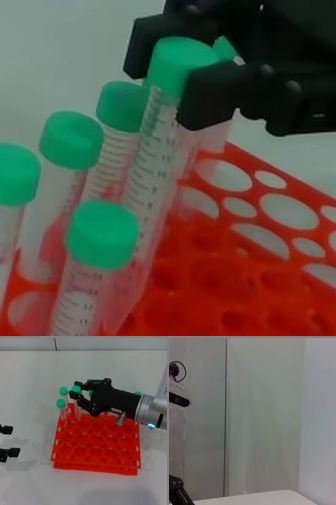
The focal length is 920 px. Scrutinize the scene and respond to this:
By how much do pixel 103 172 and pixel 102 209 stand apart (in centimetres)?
7.8

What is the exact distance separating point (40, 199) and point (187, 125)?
62mm

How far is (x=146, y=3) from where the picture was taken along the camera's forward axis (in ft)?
2.426

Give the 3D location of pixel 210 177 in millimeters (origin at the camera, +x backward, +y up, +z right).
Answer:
(-455, -4, 21)

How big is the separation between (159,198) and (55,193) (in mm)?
37

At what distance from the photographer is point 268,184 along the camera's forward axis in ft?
1.536

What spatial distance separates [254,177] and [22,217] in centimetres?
18.2

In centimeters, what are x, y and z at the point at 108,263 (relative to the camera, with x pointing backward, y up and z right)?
(-27.3, -2.8, -1.8)

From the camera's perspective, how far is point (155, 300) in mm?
363

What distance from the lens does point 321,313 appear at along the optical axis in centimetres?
40.0

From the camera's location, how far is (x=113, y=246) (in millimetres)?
270

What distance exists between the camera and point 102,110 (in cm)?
34.5

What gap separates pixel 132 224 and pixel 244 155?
20.2 centimetres

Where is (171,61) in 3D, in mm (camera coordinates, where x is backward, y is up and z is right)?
(-300, 34, 1)

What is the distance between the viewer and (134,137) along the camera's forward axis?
0.349m

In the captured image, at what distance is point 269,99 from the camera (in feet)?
1.013

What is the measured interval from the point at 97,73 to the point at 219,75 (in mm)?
326

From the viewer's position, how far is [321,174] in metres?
0.588
